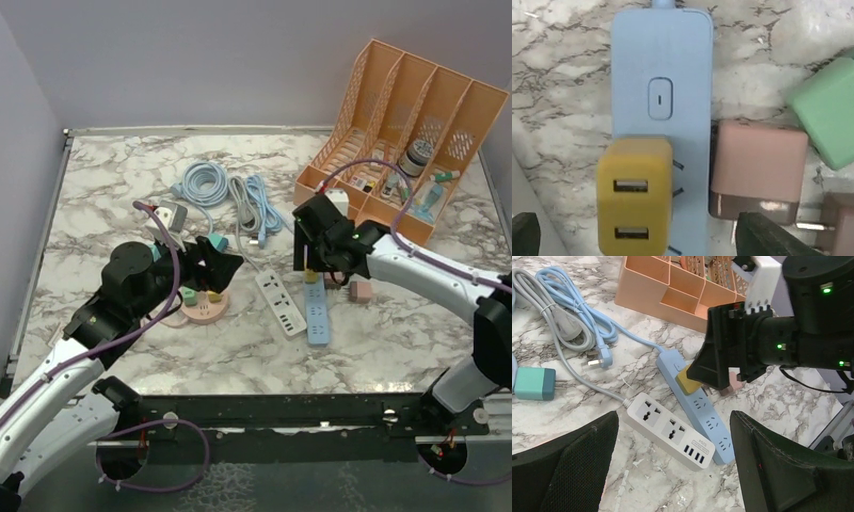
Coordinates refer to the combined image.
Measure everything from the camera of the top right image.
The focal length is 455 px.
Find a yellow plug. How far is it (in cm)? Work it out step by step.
Position in the image: (635, 197)
Edge pixels: (597, 197), (671, 197)
Apparent span = 671 - 597 = 74 px
Physical span ≈ 2.7 cm
Distance = focal length × physical span / apparent span = 455 × 2.7 / 74 = 16.6 cm
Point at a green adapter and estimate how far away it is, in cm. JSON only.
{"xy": [853, 106], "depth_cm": 19.5}
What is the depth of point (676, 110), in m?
0.199
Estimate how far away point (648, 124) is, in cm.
20.1
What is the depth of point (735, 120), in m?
0.225
